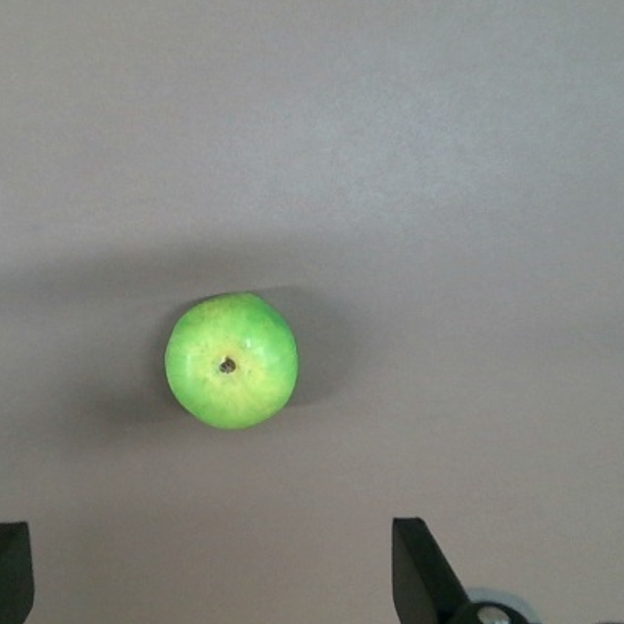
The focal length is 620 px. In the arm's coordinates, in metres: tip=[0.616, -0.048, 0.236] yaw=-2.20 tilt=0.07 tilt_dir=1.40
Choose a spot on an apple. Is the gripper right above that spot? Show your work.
Apple: pixel (233, 349)
Spot straight below the gripper: (248, 371)
Gap right in the image: about -0.007 m
Gap up in the image: about 0.012 m
Image right, in the arm's axes = (cos(yaw), sin(yaw)) = (cos(-2.20), sin(-2.20)) = (-0.589, -0.808)
Image up, in the arm's axes = (-sin(yaw), cos(yaw)) = (0.808, -0.589)
Move = gap right * image right + gap up * image up = -0.007 * (-0.589, -0.808) + 0.012 * (0.808, -0.589) = (0.014, -0.001) m
Target = tip + move = (0.616, -0.048) + (0.014, -0.001) = (0.630, -0.049) m
Distance to move = sqrt(0.014^2 + (-0.001)^2) = 0.014 m
Lined up (within 0.02 m)? 0.014 < 0.02, so yes
